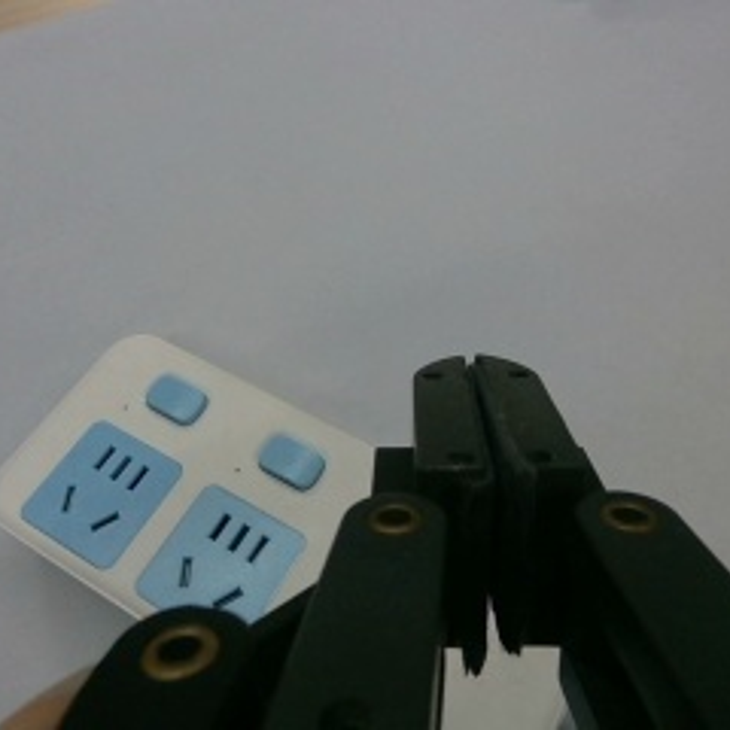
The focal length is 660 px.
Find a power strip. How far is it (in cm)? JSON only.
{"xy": [180, 485], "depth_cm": 18.5}
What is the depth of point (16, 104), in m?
0.313
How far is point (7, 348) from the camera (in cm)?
24.4
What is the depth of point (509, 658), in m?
0.187
